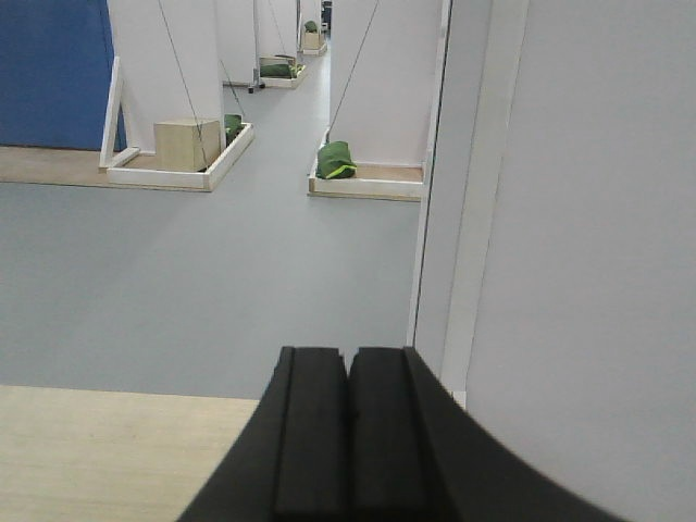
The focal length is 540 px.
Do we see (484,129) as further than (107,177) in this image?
No

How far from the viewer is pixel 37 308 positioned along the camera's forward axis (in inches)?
69.26

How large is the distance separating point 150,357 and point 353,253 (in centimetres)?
93.3

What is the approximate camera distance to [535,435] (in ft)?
2.066

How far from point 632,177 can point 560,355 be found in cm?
20.0

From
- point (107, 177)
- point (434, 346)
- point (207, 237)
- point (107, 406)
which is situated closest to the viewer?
point (434, 346)

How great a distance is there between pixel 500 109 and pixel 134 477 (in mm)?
1095

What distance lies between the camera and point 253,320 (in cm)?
173.8

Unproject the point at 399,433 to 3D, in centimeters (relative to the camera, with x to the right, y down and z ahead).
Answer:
(0.9, 3.1, 8.7)

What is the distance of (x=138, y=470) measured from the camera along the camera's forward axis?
1.178m

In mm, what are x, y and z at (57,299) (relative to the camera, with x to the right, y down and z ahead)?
(-972, 188, 1808)

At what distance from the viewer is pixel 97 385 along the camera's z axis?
142.6cm

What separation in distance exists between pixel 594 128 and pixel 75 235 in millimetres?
2239

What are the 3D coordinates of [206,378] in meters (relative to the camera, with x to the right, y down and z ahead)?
(-0.385, 0.370, 1.466)

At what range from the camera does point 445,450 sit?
0.077m

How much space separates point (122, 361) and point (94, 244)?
2.771ft

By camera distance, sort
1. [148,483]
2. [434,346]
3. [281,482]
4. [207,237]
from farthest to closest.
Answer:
[207,237]
[148,483]
[434,346]
[281,482]

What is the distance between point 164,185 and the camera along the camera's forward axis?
9.152 ft

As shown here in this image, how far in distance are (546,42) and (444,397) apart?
17.27 inches

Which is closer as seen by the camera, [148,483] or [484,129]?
[484,129]

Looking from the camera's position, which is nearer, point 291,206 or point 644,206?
point 644,206

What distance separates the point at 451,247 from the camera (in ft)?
1.806

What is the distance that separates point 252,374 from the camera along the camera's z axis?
4.917 ft
